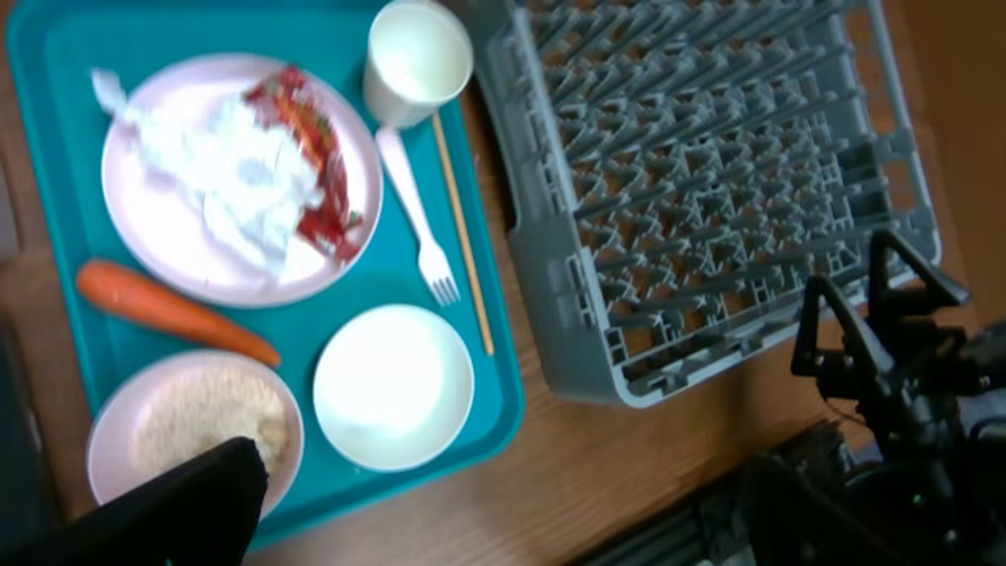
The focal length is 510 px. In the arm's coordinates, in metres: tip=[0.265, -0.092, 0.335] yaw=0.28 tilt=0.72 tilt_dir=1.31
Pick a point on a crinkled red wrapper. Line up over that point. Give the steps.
Crinkled red wrapper: pixel (280, 99)
Where the gripper would land: (328, 385)
Error right in the image ≈ -0.046 m
Error up in the image ≈ 0.197 m
Image right, in the arm's axes = (cos(yaw), sin(yaw)) = (cos(0.28), sin(0.28)) = (0.961, 0.276)
Image up, in the arm's axes = (-sin(yaw), cos(yaw)) = (-0.276, 0.961)
Move = error right · image right + error up · image up = -0.046 · (0.961, 0.276) + 0.197 · (-0.276, 0.961) = (-0.099, 0.177) m
Goal = tip + move = (0.265, -0.092) + (-0.099, 0.177) = (0.166, 0.085) m
Length of the move = √((-0.099)² + 0.177²) = 0.203 m
Lined up to begin with (within 0.02 m)? 0.203 ≥ 0.02, so no
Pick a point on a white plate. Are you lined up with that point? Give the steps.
White plate: pixel (393, 374)
Where the gripper would land: (328, 385)
Error right in the image ≈ 0.053 m
Error up in the image ≈ 0.008 m
Image right, in the arm's axes = (cos(yaw), sin(yaw)) = (cos(0.28), sin(0.28)) = (0.961, 0.276)
Image up, in the arm's axes = (-sin(yaw), cos(yaw)) = (-0.276, 0.961)
Move = error right · image right + error up · image up = 0.053 · (0.961, 0.276) + 0.008 · (-0.276, 0.961) = (0.049, 0.022) m
Goal = tip + move = (0.265, -0.092) + (0.049, 0.022) = (0.314, -0.070) m
Length of the move = √(0.049² + 0.022²) = 0.054 m
Lined up (within 0.02 m)? 0.054 ≥ 0.02, so no
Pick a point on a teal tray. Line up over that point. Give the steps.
Teal tray: pixel (128, 36)
Where the gripper would land: (328, 385)
Error right in the image ≈ -0.150 m
Error up in the image ≈ 0.248 m
Image right, in the arm's axes = (cos(yaw), sin(yaw)) = (cos(0.28), sin(0.28)) = (0.961, 0.276)
Image up, in the arm's axes = (-sin(yaw), cos(yaw)) = (-0.276, 0.961)
Move = error right · image right + error up · image up = -0.150 · (0.961, 0.276) + 0.248 · (-0.276, 0.961) = (-0.213, 0.197) m
Goal = tip + move = (0.265, -0.092) + (-0.213, 0.197) = (0.052, 0.105) m
Length of the move = √((-0.213)² + 0.197²) = 0.290 m
Lined up to begin with (within 0.02 m)? 0.290 ≥ 0.02, so no
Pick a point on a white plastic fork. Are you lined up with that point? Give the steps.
White plastic fork: pixel (434, 268)
Where the gripper would land: (328, 385)
Error right in the image ≈ 0.083 m
Error up in the image ≈ 0.098 m
Image right, in the arm's axes = (cos(yaw), sin(yaw)) = (cos(0.28), sin(0.28)) = (0.961, 0.276)
Image up, in the arm's axes = (-sin(yaw), cos(yaw)) = (-0.276, 0.961)
Move = error right · image right + error up · image up = 0.083 · (0.961, 0.276) + 0.098 · (-0.276, 0.961) = (0.053, 0.117) m
Goal = tip + move = (0.265, -0.092) + (0.053, 0.117) = (0.318, 0.025) m
Length of the move = √(0.053² + 0.117²) = 0.128 m
Lined up (within 0.02 m)? 0.128 ≥ 0.02, so no
